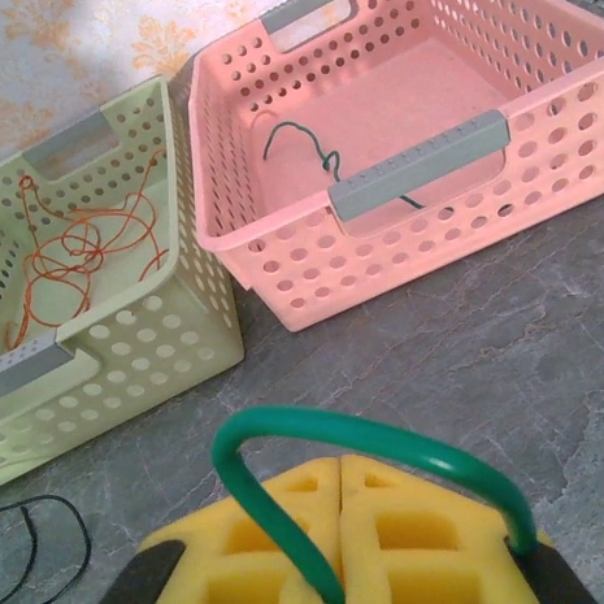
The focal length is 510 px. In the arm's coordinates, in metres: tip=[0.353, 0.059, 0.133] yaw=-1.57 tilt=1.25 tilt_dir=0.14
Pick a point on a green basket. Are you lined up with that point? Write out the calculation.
Green basket: at (0, 409)
Spot straight below the gripper: below the image
Offset right in the image: about -0.209 m
Offset up in the image: about 0.093 m
Image right, in the arm's axes = (cos(yaw), sin(yaw)) = (cos(-1.57), sin(-1.57)) = (0.001, -1.000)
Image up, in the arm's axes = (-sin(yaw), cos(yaw)) = (1.000, 0.001)
Move = offset right * image right + offset up * image up = -0.209 * (0.001, -1.000) + 0.093 * (1.000, 0.001) = (0.093, 0.209) m
Target = tip + move = (0.353, 0.059) + (0.093, 0.209) = (0.446, 0.268) m
Distance to move = sqrt(0.093^2 + 0.209^2) = 0.229 m
Lined up (within 0.02 m)? 0.229 >= 0.02, so no
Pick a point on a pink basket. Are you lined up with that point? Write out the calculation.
Pink basket: at (468, 98)
Spot straight below the gripper: below the image
Offset right in the image: about 0.057 m
Offset up in the image: about 0.319 m
Image right, in the arm's axes = (cos(yaw), sin(yaw)) = (cos(-1.57), sin(-1.57)) = (0.001, -1.000)
Image up, in the arm's axes = (-sin(yaw), cos(yaw)) = (1.000, 0.001)
Move = offset right * image right + offset up * image up = 0.057 * (0.001, -1.000) + 0.319 * (1.000, 0.001) = (0.319, -0.057) m
Target = tip + move = (0.353, 0.059) + (0.319, -0.057) = (0.672, 0.002) m
Distance to move = sqrt(0.319^2 + (-0.057)^2) = 0.324 m
Lined up (within 0.02 m)? 0.324 >= 0.02, so no
